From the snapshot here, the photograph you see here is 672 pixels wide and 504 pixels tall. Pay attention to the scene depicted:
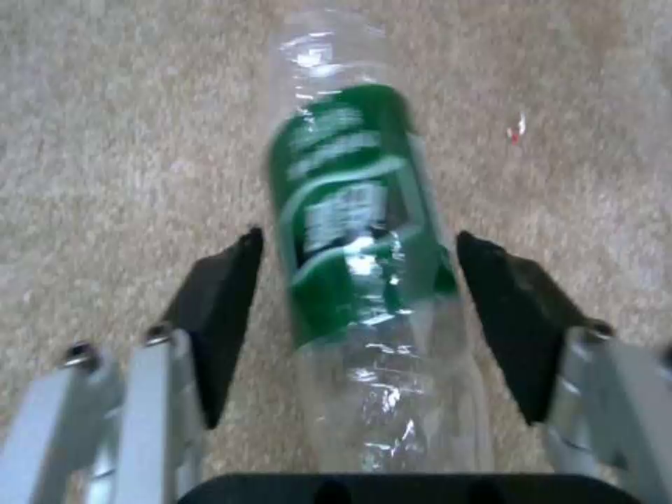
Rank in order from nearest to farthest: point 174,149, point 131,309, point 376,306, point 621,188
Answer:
point 376,306 < point 131,309 < point 174,149 < point 621,188

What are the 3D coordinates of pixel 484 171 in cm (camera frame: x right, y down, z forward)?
(8.5, -3.5, 19.5)

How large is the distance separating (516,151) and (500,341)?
132 millimetres

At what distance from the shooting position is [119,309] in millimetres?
146

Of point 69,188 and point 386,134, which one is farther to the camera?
point 69,188

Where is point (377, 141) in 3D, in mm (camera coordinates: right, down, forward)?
(15, -30, 124)

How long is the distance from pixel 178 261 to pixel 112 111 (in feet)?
0.250

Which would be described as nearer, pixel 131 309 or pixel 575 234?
pixel 131 309

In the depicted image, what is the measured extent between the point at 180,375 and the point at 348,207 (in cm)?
6.7

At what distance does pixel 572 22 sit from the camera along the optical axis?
0.813 feet

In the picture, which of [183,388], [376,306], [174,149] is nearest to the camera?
[183,388]

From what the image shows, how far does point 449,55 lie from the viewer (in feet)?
0.724

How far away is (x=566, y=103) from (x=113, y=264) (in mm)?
271

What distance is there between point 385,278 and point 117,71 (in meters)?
0.173

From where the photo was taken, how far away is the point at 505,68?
0.733ft

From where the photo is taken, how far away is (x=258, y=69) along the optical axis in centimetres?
19.7

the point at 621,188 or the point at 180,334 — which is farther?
the point at 621,188

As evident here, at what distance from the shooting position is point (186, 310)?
0.086m

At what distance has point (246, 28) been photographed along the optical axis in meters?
0.206

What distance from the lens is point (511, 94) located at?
8.53 inches

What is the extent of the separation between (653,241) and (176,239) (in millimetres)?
259

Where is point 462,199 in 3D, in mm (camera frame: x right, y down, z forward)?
(69, -22, 187)

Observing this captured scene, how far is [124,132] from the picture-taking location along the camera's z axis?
0.569 ft
